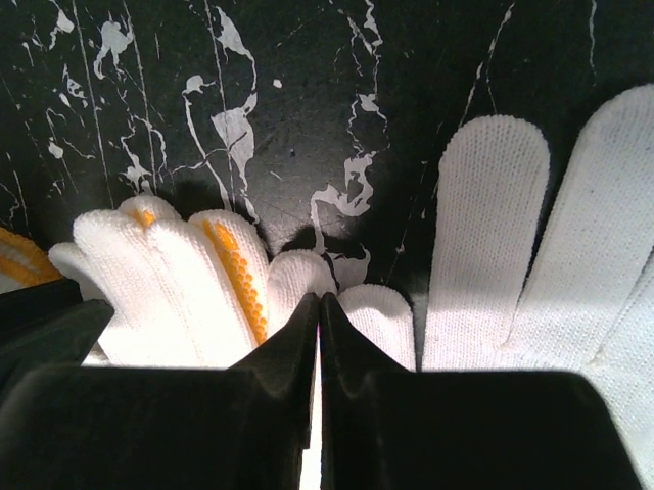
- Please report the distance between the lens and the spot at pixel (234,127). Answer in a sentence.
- The spot at pixel (234,127) appears at a camera distance of 13.1 cm.
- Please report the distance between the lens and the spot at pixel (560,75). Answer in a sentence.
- The spot at pixel (560,75) appears at a camera distance of 10.0 cm.
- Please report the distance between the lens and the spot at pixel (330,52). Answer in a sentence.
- The spot at pixel (330,52) appears at a camera distance of 11.2 cm.
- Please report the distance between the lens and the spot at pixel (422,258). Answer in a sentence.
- The spot at pixel (422,258) appears at a camera distance of 13.7 cm.
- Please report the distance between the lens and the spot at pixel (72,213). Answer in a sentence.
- The spot at pixel (72,213) appears at a camera distance of 17.1 cm.
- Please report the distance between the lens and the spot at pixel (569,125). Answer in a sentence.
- The spot at pixel (569,125) appears at a camera distance of 10.5 cm.
